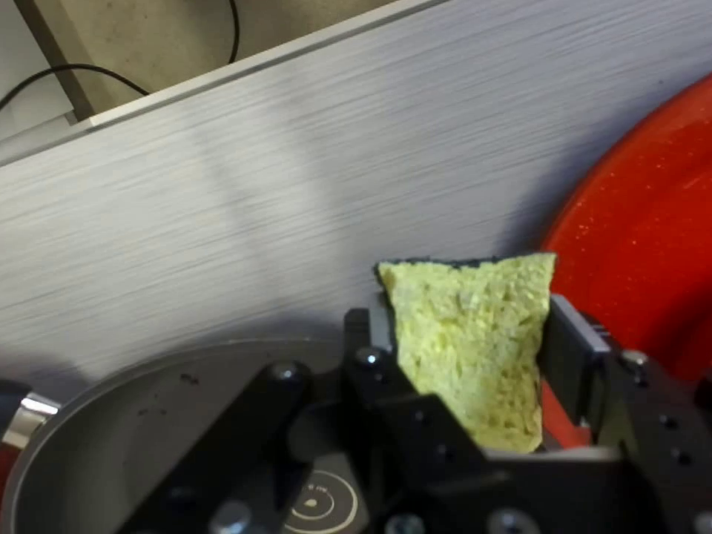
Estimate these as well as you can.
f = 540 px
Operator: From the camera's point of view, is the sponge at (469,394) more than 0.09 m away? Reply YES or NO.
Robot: YES.
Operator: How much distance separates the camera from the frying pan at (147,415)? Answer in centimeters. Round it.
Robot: 31 cm.
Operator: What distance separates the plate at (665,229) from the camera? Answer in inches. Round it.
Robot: 10 in.
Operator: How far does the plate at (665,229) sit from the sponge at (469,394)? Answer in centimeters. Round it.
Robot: 15 cm.
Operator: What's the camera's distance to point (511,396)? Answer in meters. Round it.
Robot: 0.16 m.
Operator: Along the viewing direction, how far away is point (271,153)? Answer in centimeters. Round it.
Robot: 24 cm.
